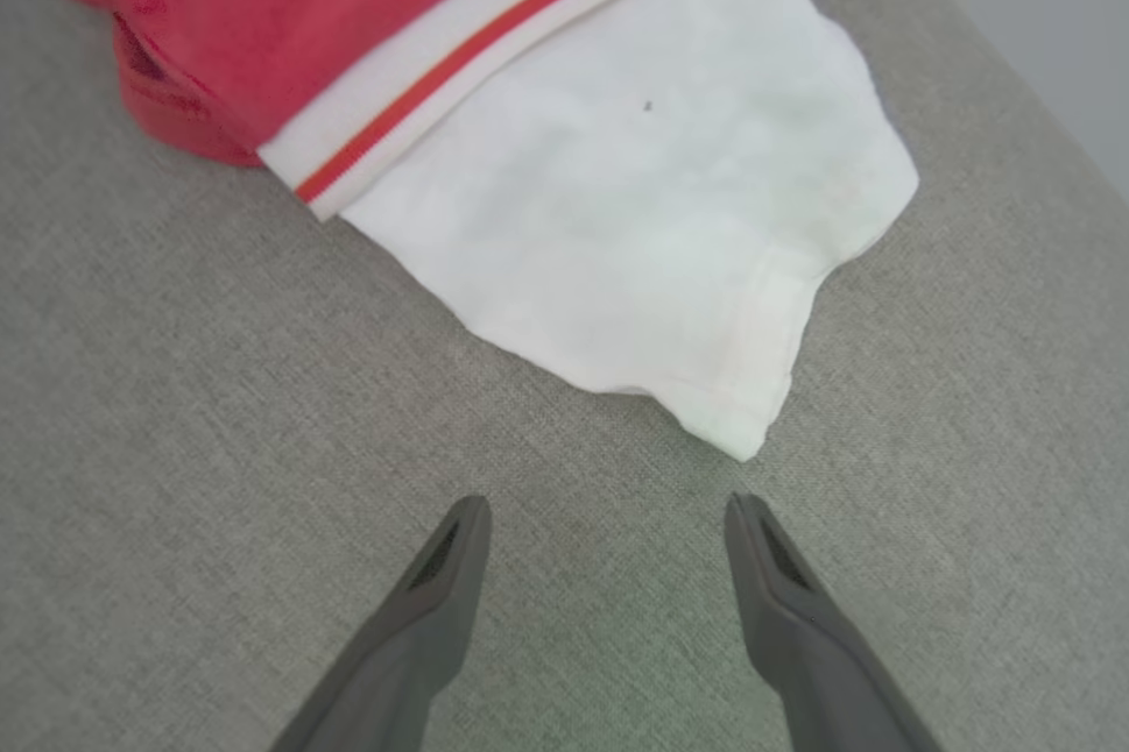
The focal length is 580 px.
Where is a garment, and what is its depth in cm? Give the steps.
Pixel: (640, 193)
Endpoints: (493, 75), (825, 276)
Size in pixels = sqrt((825 - 493)^2 + (276 - 75)^2) = 388 px
True size: about 9.7 cm
Distance = focal length * true size / size in pixels = 580 * 9.7 / 388 = 14.5 cm
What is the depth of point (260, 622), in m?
0.13
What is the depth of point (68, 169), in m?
0.13
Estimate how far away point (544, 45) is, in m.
0.13
